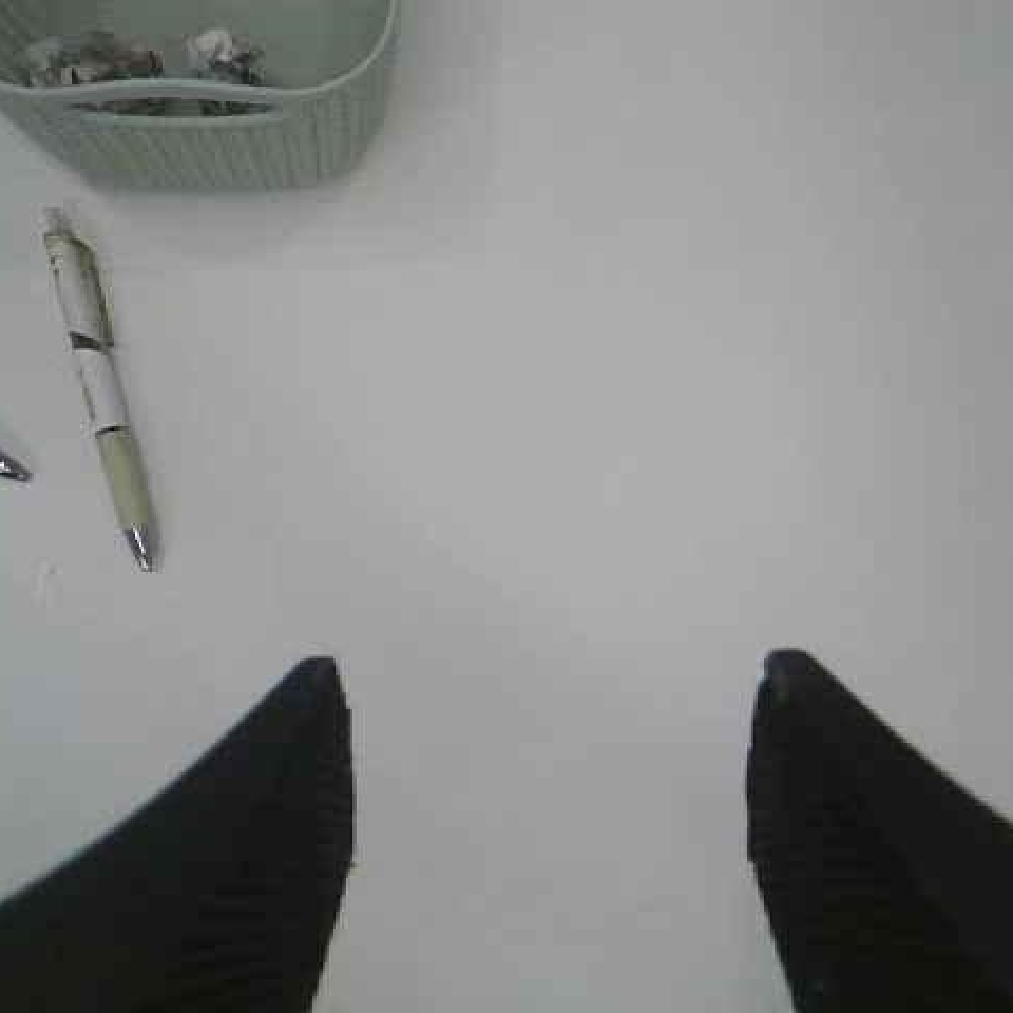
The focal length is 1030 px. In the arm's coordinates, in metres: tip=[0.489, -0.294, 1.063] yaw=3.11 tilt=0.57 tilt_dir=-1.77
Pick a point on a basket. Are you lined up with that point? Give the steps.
Basket: at (307, 131)
Spot straight below the gripper: (455, 627)
Offset right in the picture ≈ -0.055 m
Offset up in the picture ≈ 0.178 m
Picture right, in the arm's axes = (cos(yaw), sin(yaw)) = (cos(3.11), sin(3.11)) = (-1.000, 0.032)
Picture up, in the arm's axes = (-sin(yaw), cos(yaw)) = (-0.032, -1.000)
Move = offset right × picture right + offset up × picture up = -0.055 × (-1.000, 0.032) + 0.178 × (-0.032, -1.000) = (0.049, -0.180) m
Target = tip + move = (0.489, -0.294) + (0.049, -0.180) = (0.538, -0.474) m
Length of the move = √(0.049² + (-0.180)²) = 0.187 m
Lined up (within 0.02 m)? 0.187 ≥ 0.02, so no
